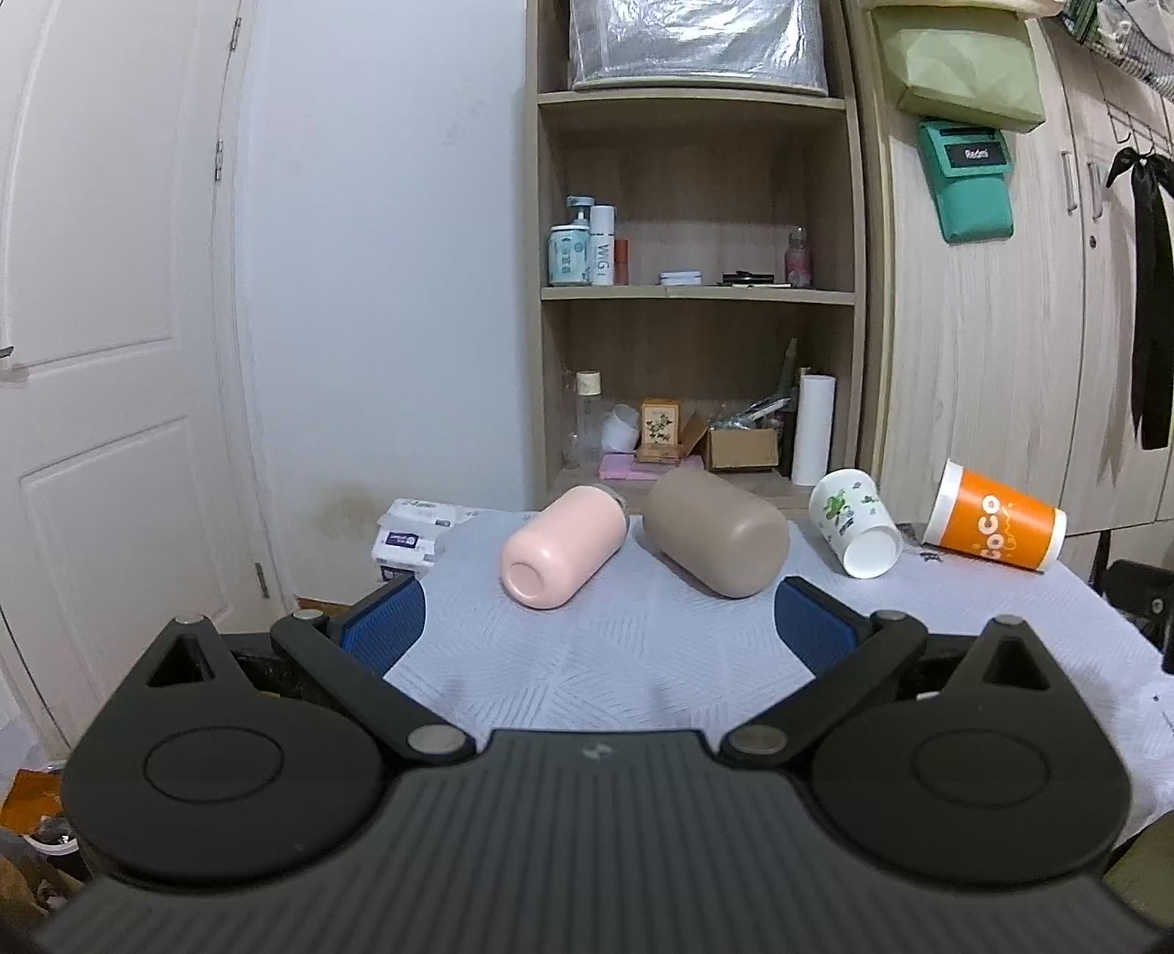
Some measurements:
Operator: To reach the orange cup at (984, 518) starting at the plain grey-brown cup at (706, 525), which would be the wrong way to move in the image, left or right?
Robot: left
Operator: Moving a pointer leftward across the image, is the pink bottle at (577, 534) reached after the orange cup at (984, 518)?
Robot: yes
